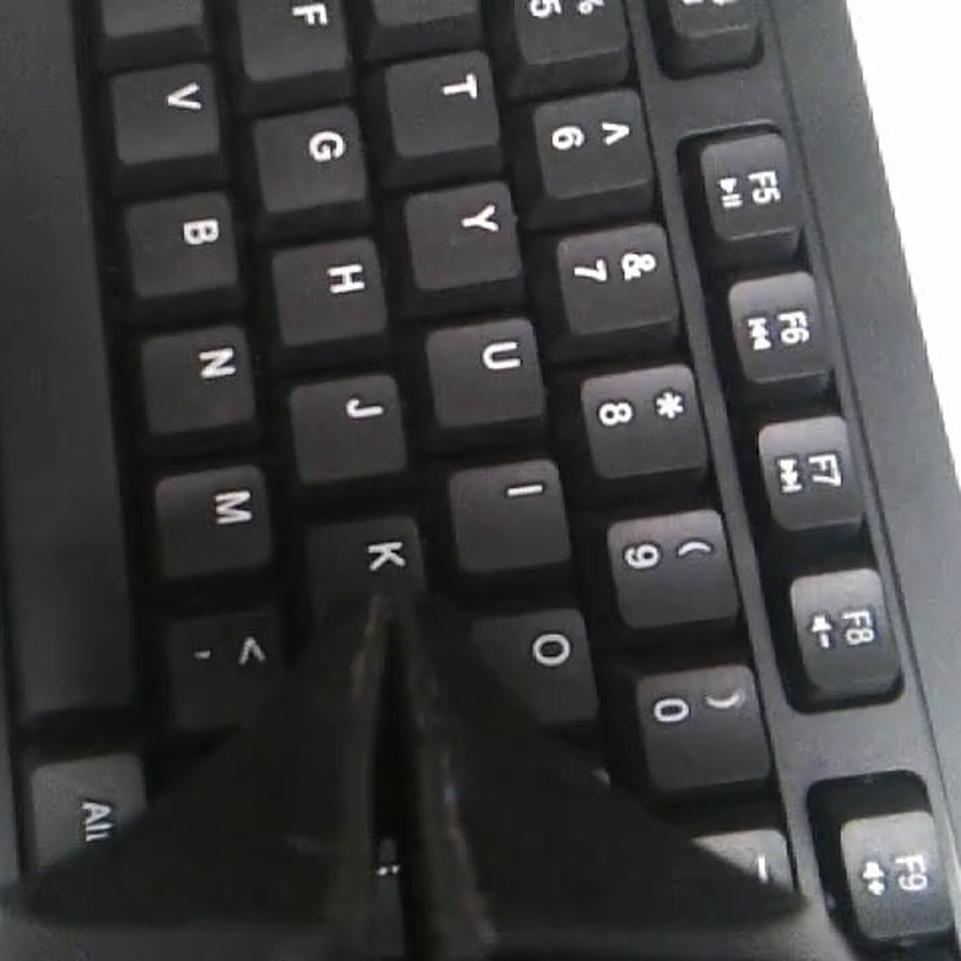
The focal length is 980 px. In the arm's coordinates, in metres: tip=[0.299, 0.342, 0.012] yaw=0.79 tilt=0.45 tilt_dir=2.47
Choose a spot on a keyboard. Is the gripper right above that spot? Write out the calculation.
Keyboard: at (343, 281)
Spot straight below the gripper: (392, 706)
Offset right in the picture ≈ -0.007 m
Offset up in the picture ≈ 0.057 m
Picture right, in the arm's axes = (cos(yaw), sin(yaw)) = (cos(0.79), sin(0.79)) = (0.704, 0.710)
Picture up, in the arm's axes = (-sin(yaw), cos(yaw)) = (-0.710, 0.704)
Move = offset right * picture right + offset up * picture up = -0.007 * (0.704, 0.710) + 0.057 * (-0.710, 0.704) = (-0.045, 0.035) m
Goal = tip + move = (0.299, 0.342) + (-0.045, 0.035) = (0.254, 0.377) m
Distance to move = sqrt((-0.045)^2 + 0.035^2) = 0.057 m
Lined up (within 0.02 m)? 0.057 >= 0.02, so no
